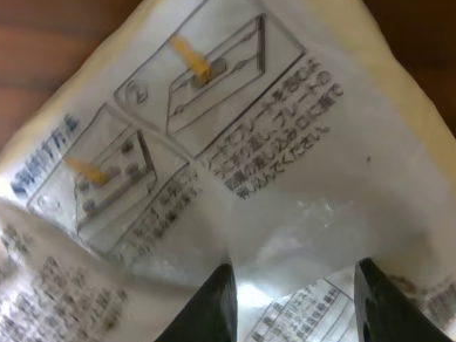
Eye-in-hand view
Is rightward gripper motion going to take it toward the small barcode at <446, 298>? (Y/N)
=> Y.
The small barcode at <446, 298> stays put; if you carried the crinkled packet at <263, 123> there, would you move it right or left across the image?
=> right
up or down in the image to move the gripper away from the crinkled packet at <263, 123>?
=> down
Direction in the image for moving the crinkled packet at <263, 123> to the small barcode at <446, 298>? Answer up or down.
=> down
